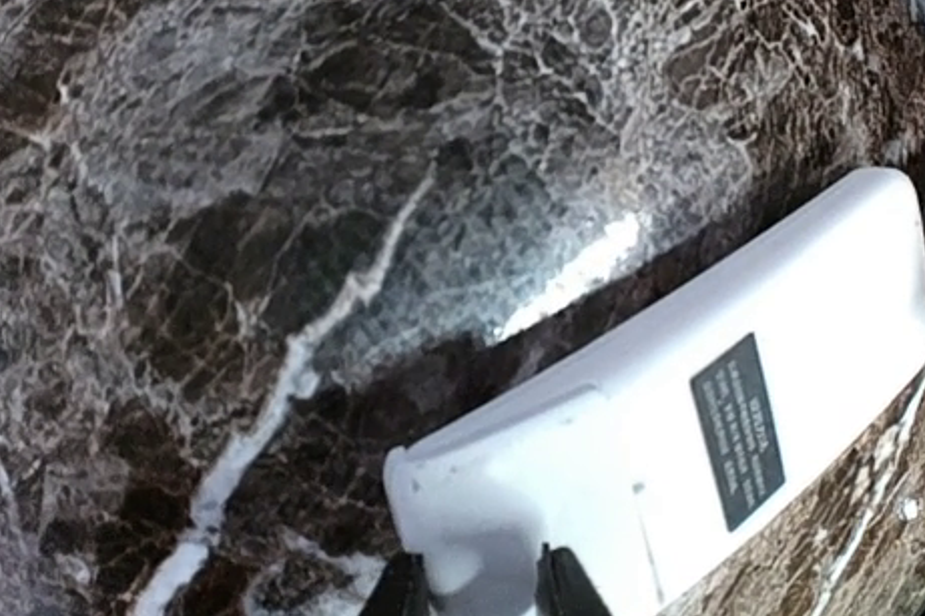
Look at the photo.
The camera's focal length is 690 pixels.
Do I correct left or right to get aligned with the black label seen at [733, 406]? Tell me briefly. Relative to the end effector, the black label seen at [733, 406] falls on the right.
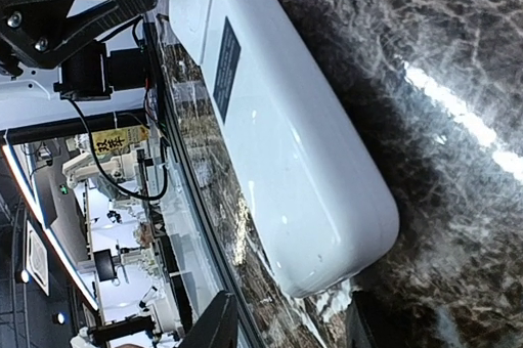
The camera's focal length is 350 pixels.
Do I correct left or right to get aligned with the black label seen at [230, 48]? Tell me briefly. Relative to the end effector, the black label seen at [230, 48] falls on the left.
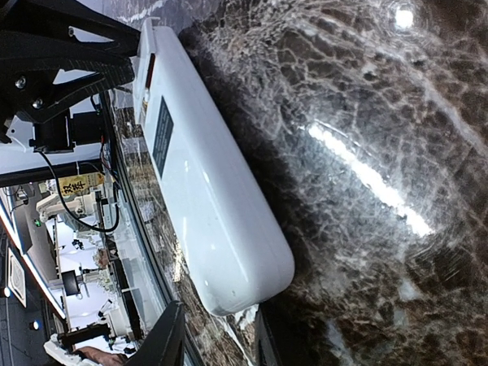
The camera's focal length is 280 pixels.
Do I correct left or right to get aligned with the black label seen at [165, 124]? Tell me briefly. Relative to the end effector, the black label seen at [165, 124] falls on the left.
